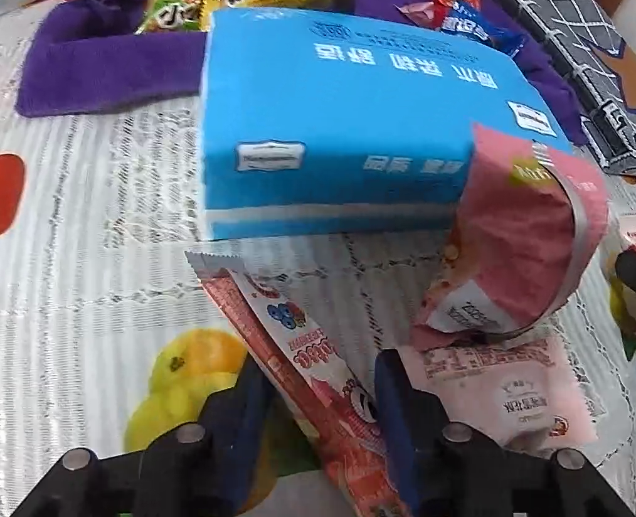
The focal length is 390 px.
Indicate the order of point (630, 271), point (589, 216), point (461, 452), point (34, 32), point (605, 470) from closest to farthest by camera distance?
point (461, 452) → point (589, 216) → point (605, 470) → point (630, 271) → point (34, 32)

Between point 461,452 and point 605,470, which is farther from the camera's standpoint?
point 605,470

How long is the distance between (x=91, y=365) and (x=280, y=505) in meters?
0.079

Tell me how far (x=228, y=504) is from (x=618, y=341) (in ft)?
0.690

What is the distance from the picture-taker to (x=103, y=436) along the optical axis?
103 millimetres

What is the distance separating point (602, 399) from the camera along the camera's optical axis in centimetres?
14.3

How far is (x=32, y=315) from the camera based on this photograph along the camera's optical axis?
0.116 metres

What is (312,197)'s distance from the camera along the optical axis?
128 mm

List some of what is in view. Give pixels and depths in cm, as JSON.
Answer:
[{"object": "long red snack stick", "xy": [304, 360], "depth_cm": 11.0}, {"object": "blue tissue pack", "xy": [360, 122], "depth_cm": 11.1}, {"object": "purple cloth", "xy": [110, 78], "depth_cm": 15.2}]

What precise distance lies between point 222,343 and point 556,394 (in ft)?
0.422

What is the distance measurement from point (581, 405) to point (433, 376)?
67 mm

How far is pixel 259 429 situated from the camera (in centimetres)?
9.0

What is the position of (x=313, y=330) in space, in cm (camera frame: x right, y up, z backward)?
(-0.2, -2.3, -12.1)

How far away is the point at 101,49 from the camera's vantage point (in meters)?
0.142

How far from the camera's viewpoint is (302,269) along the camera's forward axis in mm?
148

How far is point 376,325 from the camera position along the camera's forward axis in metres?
0.143

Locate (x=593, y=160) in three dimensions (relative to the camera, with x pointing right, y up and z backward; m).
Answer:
(0.222, 0.080, -0.247)
